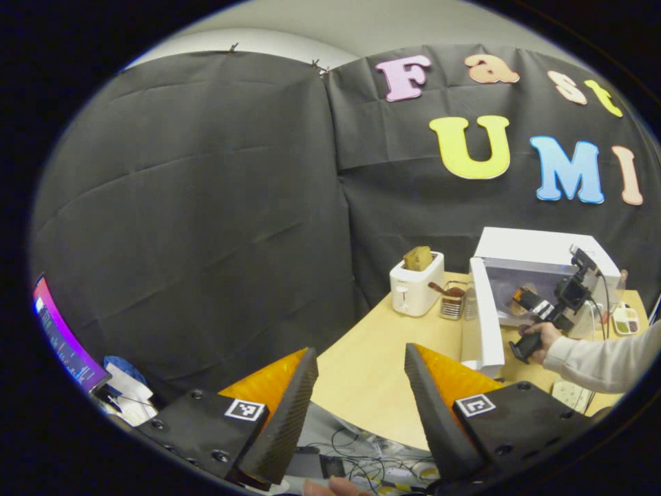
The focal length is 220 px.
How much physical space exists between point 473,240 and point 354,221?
62.1cm

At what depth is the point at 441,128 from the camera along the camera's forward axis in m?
0.739

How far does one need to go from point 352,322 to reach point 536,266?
0.984m

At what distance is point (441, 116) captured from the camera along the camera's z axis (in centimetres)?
72.0

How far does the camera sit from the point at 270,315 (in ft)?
2.716

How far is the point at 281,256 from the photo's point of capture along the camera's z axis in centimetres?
87.3

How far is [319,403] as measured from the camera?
1.315ft

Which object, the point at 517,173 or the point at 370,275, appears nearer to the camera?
the point at 517,173

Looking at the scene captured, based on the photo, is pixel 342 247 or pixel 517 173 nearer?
pixel 517 173

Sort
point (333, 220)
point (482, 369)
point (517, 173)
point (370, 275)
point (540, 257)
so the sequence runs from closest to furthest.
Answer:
point (482, 369) < point (540, 257) < point (517, 173) < point (333, 220) < point (370, 275)

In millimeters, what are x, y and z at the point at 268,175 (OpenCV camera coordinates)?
(-253, -328, 816)

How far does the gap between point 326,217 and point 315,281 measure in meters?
0.344

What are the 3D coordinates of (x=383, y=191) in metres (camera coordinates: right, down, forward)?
(0.254, -0.315, 1.010)

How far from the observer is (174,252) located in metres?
0.581

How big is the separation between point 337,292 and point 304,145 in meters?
0.826

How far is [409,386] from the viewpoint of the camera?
401mm

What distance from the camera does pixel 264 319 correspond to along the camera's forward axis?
807 mm

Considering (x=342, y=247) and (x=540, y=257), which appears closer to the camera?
(x=540, y=257)

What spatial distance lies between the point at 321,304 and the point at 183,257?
26.02 inches

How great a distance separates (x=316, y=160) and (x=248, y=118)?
0.406m

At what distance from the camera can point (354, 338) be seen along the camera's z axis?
62.3 centimetres

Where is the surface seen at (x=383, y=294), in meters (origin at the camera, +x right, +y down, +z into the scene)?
(0.312, 0.313, 1.244)

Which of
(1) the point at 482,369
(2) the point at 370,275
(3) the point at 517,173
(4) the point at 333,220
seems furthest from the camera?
(2) the point at 370,275
